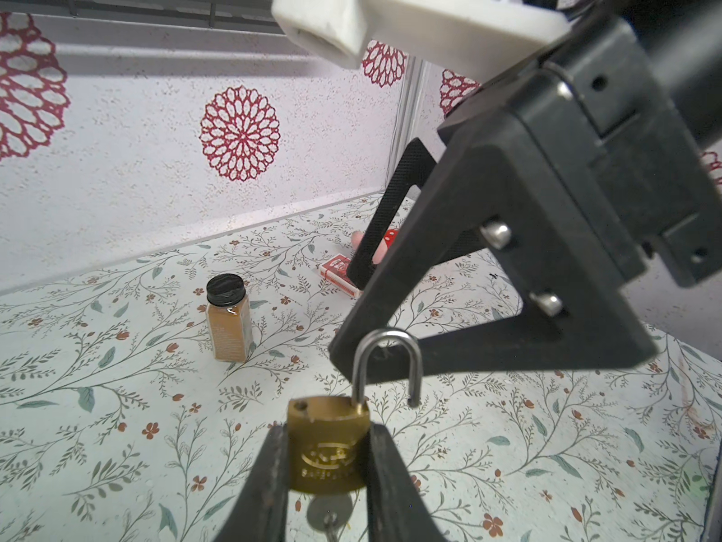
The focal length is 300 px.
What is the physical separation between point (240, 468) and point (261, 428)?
0.135 feet

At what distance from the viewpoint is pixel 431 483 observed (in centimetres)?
31.5

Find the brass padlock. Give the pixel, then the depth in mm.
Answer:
(326, 461), 78 mm

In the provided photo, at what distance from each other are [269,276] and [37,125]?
15.21 inches

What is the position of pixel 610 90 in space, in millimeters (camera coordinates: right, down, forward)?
(51, -35, 69)

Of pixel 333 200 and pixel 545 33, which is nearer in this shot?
pixel 545 33

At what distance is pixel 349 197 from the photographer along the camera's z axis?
85.7 centimetres

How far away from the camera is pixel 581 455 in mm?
368

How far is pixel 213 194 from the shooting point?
1.974 feet

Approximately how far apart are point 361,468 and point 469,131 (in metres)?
0.086

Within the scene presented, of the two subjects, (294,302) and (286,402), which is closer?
(286,402)

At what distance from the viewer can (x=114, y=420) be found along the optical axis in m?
0.301

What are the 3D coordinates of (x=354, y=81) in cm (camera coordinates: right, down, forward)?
(-2.2, -41.0, 69.7)

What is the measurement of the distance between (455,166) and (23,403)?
48.1 cm

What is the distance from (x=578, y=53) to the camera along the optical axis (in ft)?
0.223

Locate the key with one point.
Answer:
(329, 509)

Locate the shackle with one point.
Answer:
[386,340]

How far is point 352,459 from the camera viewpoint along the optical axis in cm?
8.7

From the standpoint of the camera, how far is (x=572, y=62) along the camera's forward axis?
68 millimetres

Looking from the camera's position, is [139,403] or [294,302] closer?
[139,403]
